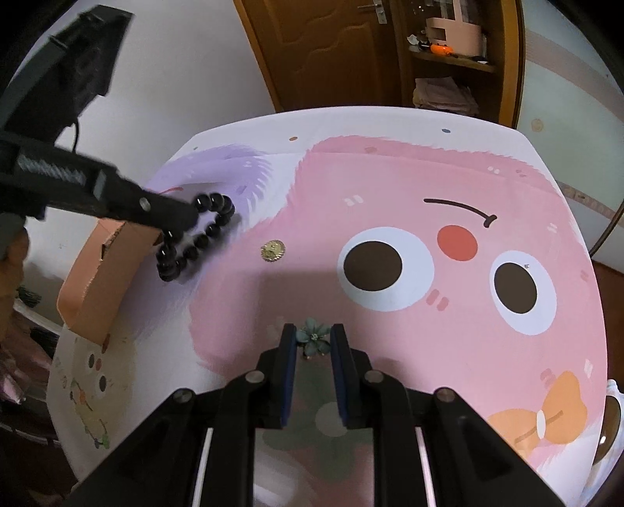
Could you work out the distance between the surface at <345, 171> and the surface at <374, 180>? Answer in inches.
1.3 in
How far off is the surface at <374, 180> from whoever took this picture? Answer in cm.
21.0 cm
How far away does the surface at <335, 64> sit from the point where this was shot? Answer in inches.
39.1 in
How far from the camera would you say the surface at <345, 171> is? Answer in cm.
22.6 cm
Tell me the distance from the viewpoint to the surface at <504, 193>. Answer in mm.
171 mm
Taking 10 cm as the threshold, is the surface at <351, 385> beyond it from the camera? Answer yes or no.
No
